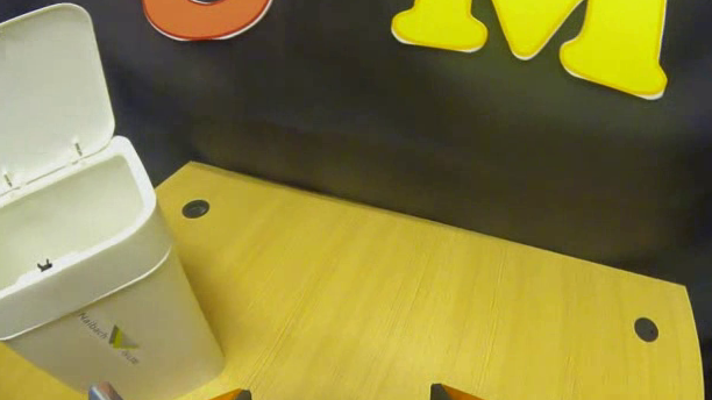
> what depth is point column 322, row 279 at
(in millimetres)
551
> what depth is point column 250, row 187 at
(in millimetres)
747
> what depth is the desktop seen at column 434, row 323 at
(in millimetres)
485
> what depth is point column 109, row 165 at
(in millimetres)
330
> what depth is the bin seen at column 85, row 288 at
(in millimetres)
207
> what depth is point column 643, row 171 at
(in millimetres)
419
